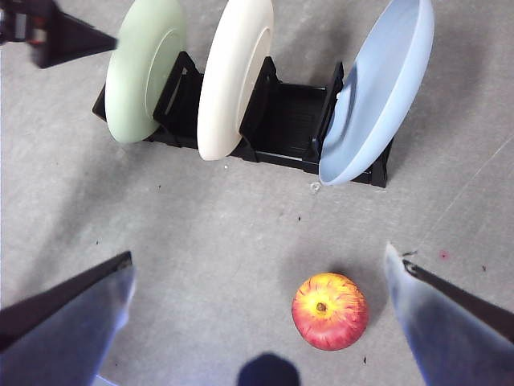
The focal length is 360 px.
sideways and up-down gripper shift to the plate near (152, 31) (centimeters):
left 12, then up 9
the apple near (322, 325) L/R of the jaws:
right
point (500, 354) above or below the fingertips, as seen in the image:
below
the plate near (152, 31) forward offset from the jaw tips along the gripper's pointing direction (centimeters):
33
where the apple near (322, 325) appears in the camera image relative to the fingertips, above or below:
below
